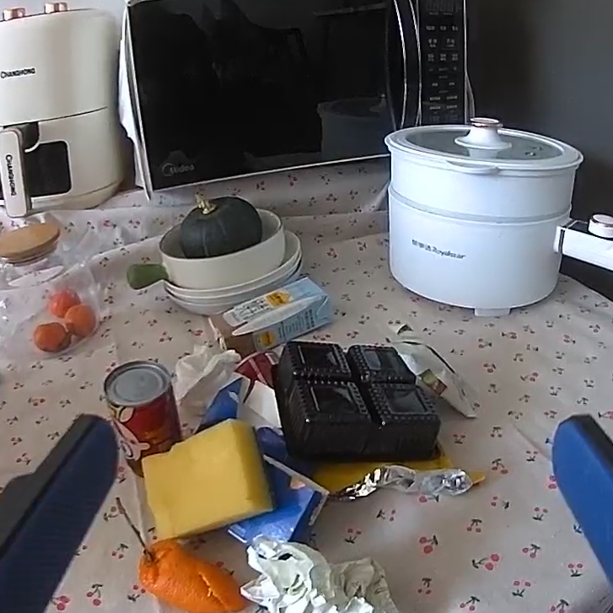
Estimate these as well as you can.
(1) If a label said the squash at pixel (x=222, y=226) is longer than the microwave at pixel (x=282, y=73), would the label be inaccurate?
A: yes
B: no
Solution: A
(2) Would a photo of the microwave at pixel (x=282, y=73) taken from the same distance as one of the squash show it larger?
A: yes
B: no
Solution: A
